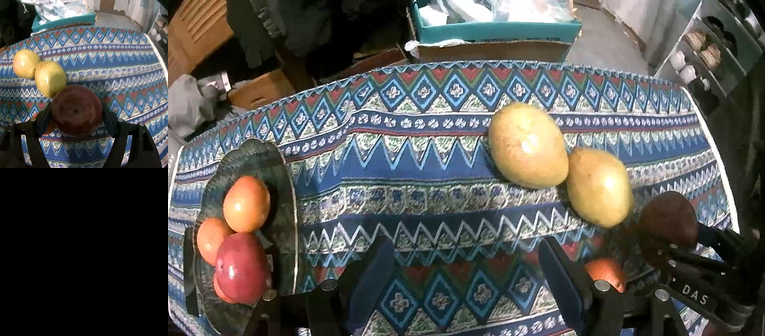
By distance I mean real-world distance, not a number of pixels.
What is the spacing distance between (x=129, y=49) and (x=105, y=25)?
941mm

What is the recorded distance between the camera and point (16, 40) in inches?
16.78

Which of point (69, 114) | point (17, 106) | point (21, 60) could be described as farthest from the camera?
point (17, 106)

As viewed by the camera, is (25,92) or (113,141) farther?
(25,92)

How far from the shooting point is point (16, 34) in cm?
35.7

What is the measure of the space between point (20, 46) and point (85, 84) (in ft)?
0.869

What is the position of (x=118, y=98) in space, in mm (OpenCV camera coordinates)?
(76, 32, 163)

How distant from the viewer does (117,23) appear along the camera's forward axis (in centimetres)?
87.7

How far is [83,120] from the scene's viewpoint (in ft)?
0.260

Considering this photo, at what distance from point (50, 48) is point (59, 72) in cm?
11.9

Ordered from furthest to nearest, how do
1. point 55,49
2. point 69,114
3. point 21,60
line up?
point 55,49 → point 21,60 → point 69,114

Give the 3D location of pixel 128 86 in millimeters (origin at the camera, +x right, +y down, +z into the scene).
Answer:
(107, 6, 170)

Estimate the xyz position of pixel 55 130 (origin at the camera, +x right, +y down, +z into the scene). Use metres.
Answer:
(-0.056, 0.096, 0.136)

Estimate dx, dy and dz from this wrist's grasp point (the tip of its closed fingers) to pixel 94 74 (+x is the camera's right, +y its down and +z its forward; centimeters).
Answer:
(3.6, -5.7, 5.4)

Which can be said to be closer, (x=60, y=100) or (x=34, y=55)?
(x=60, y=100)

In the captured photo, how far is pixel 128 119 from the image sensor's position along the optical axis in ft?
0.475

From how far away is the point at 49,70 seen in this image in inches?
4.86

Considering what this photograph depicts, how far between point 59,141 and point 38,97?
0.360 ft

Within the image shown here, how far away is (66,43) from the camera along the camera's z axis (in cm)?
20.3

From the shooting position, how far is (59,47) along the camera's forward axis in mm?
201

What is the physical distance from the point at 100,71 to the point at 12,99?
24.6 centimetres

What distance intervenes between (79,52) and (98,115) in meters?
0.166

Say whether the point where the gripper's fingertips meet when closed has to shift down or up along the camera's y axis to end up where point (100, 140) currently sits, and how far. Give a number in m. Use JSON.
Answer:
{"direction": "down", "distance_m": 0.077}

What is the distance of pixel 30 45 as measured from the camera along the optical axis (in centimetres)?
19.7

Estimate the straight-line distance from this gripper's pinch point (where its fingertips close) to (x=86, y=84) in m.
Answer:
0.061

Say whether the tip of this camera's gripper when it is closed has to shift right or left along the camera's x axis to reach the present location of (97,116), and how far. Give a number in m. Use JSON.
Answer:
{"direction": "right", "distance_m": 0.027}
